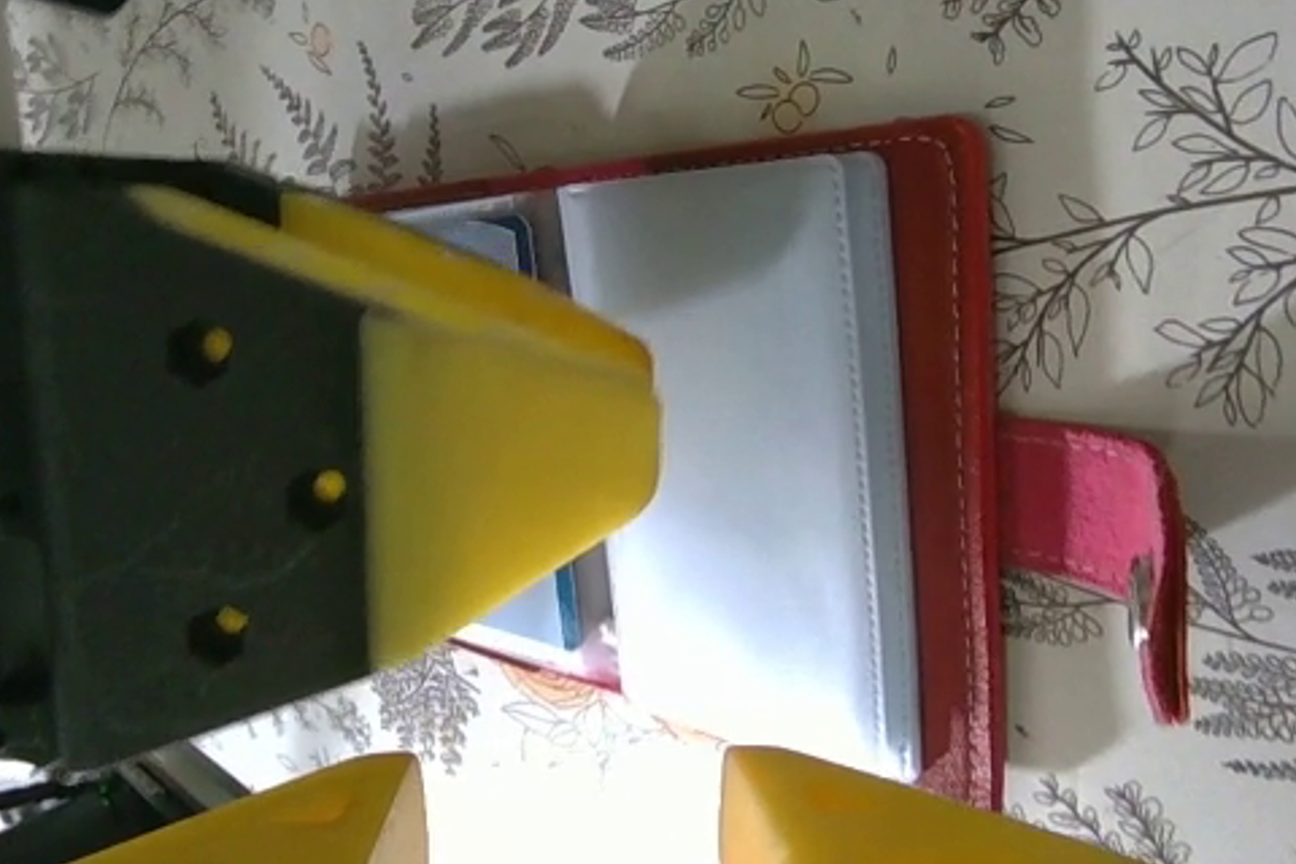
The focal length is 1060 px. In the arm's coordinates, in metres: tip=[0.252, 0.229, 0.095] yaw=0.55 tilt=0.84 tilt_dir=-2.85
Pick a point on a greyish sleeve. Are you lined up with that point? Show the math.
Greyish sleeve: pixel (757, 454)
Going straight down, the gripper lands at: (978, 559)
Error right in the picture ≈ -0.035 m
Error up in the picture ≈ 0.008 m
Picture right, in the arm's axes = (cos(yaw), sin(yaw)) = (cos(0.55), sin(0.55)) = (0.853, 0.523)
Picture up, in the arm's axes = (-sin(yaw), cos(yaw)) = (-0.523, 0.853)
Move = error right × picture right + error up × picture up = -0.035 × (0.853, 0.523) + 0.008 × (-0.523, 0.853) = (-0.034, -0.011) m
New position = tip + move = (0.252, 0.229) + (-0.034, -0.011) = (0.218, 0.218) m
Length of the move = √((-0.034)² + (-0.011)²) = 0.036 m
Lined up (within 0.02 m)? 0.036 ≥ 0.02, so no
